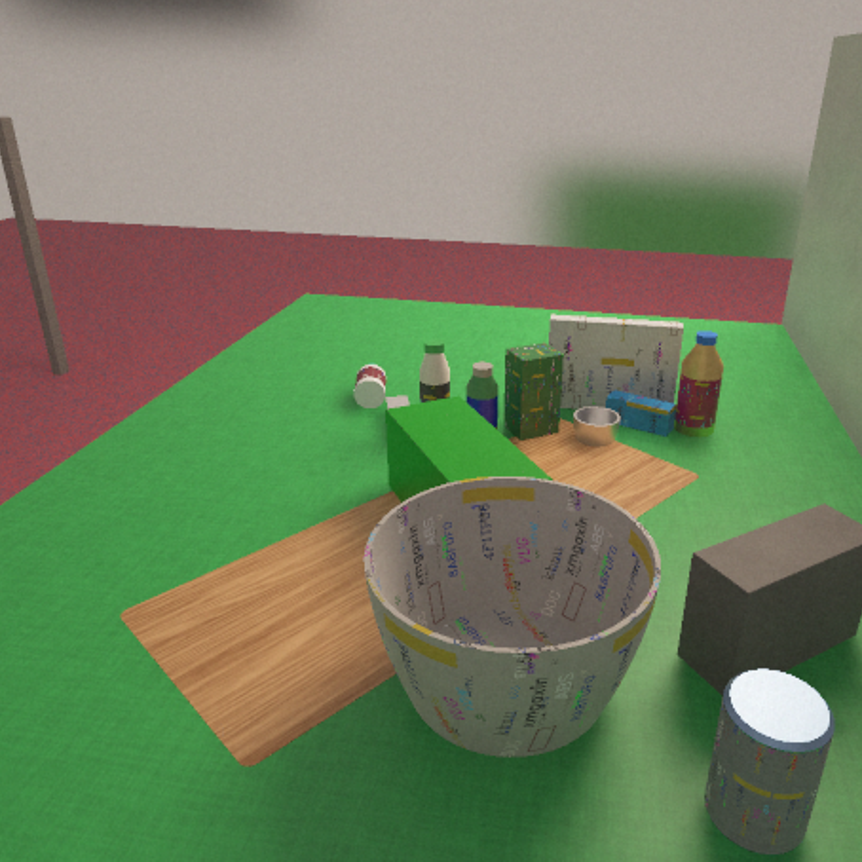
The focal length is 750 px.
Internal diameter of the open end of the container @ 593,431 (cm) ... 6.2 cm
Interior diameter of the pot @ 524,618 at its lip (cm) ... 24.0 cm
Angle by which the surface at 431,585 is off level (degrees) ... 74 deg
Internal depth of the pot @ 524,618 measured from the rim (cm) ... 13.7 cm
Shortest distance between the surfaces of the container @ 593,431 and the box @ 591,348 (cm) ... 6.5 cm
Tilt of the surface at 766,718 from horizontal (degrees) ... 0 deg
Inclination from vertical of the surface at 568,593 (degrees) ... 18 deg
